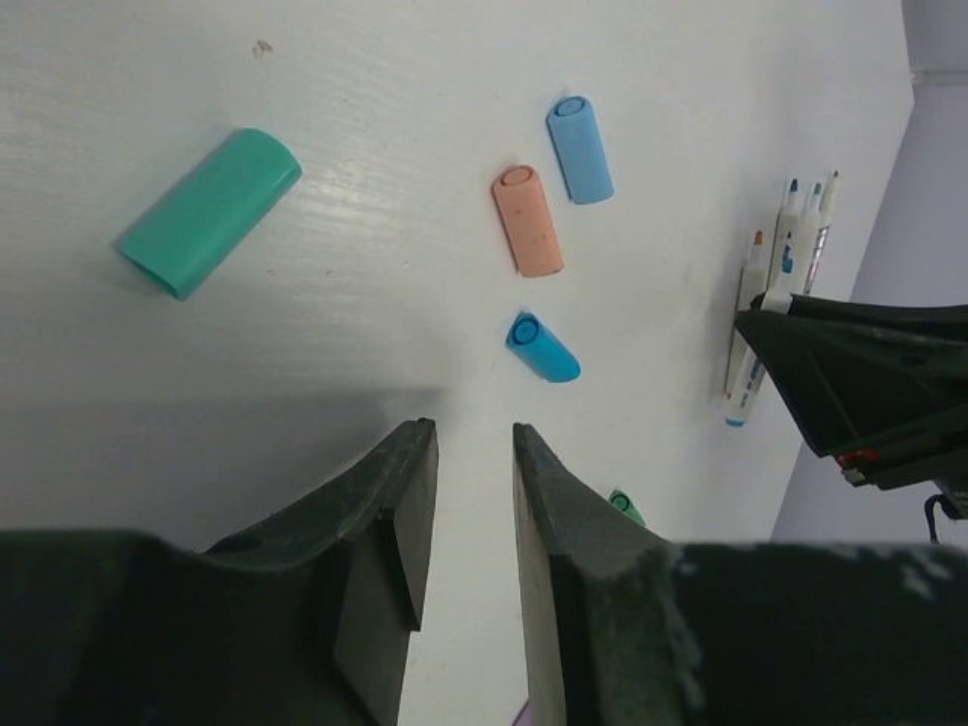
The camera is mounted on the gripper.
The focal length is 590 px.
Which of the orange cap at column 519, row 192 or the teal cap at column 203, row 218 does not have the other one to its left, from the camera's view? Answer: the teal cap
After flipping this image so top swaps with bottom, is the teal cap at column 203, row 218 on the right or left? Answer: left
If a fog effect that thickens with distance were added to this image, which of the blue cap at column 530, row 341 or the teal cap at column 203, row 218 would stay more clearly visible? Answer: the teal cap
